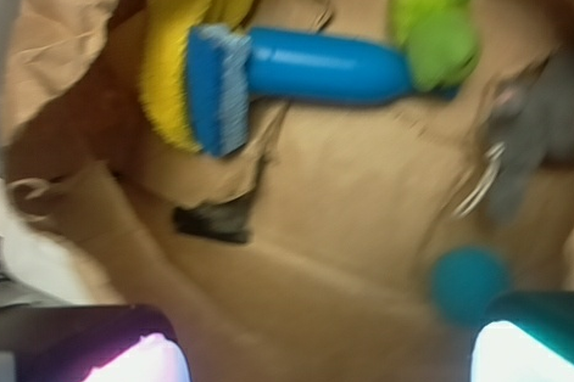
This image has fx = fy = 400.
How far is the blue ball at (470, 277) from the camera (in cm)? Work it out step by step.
Actual span ~ 3.9 cm
Edges: (439, 312), (492, 253)
Span in the image = sqrt((492 - 439)**2 + (312 - 253)**2) = 79 px
Depth = focal length * actual span / span in the image = 400 * 3.9 / 79 = 19.7 cm
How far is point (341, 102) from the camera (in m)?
0.206
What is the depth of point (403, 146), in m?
0.224
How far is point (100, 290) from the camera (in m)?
0.122
